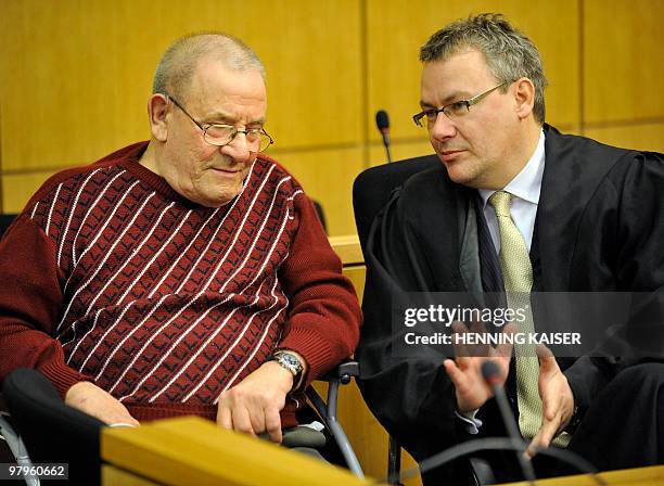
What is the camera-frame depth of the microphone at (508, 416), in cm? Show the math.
Edge pixels: (488, 361), (533, 485)
Actual size parallel to the image plane ≈ 14.9 cm
Apparent size = sqrt((533 - 488)^2 + (485 - 361)^2) = 132 px
Focal length ≈ 3160 px
Depth = focal length * actual size / apparent size = 3160 * 14.9 / 132 = 356.7 cm
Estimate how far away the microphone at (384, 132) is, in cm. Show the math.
Edge pixels: (378, 110), (391, 162)
Actual size parallel to the image plane ≈ 7.7 cm
Apparent size = sqrt((391 - 378)^2 + (162 - 110)^2) = 54 px
Depth = focal length * actual size / apparent size = 3160 * 7.7 / 54 = 450.6 cm
